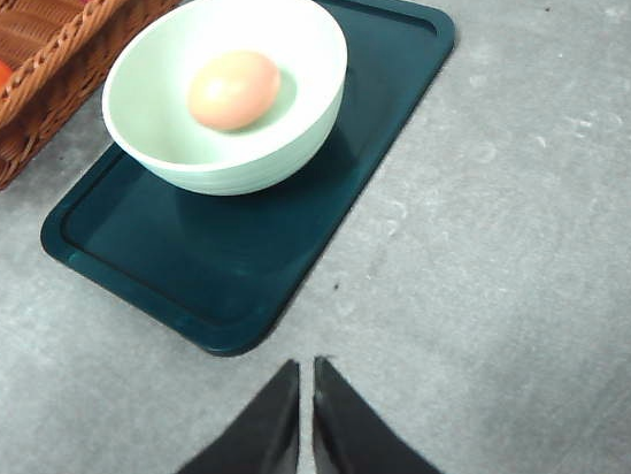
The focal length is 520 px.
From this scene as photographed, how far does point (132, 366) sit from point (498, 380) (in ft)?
0.595

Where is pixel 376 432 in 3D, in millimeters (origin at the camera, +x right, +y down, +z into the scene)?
(10, 33, 88)

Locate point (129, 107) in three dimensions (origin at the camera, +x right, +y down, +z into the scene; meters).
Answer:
(-0.103, -0.071, 0.288)

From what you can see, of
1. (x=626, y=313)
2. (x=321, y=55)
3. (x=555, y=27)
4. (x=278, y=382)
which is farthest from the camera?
(x=555, y=27)

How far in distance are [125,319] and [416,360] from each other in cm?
15.7

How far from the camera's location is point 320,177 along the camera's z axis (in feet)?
1.008

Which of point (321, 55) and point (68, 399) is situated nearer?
point (68, 399)

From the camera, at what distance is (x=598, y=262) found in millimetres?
260

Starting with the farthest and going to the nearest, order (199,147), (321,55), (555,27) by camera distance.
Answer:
(555,27), (199,147), (321,55)

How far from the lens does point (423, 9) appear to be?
0.358 metres

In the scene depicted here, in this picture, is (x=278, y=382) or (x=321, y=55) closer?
(x=278, y=382)

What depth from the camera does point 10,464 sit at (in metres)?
0.252

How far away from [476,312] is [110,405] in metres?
0.188

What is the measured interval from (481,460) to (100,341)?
19.9cm

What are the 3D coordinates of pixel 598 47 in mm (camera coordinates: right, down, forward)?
(174, -116, 328)

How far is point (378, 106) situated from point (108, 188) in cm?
17.7

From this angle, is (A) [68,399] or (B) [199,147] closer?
(A) [68,399]

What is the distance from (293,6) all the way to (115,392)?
0.766ft

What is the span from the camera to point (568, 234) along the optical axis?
270 mm

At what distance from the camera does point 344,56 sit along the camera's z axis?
0.883 ft

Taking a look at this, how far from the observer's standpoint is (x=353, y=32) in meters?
0.364

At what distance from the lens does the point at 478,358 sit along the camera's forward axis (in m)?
0.245

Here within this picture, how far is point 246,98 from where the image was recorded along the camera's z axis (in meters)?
0.297
